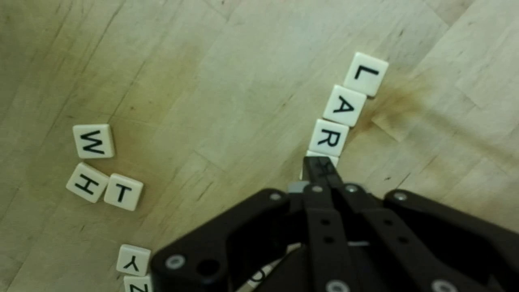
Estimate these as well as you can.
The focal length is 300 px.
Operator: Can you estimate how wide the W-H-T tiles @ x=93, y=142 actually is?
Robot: about 0.02 m
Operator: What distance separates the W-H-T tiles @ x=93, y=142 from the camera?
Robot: about 0.16 m
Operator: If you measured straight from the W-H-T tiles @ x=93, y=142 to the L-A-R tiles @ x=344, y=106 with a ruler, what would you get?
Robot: about 0.14 m
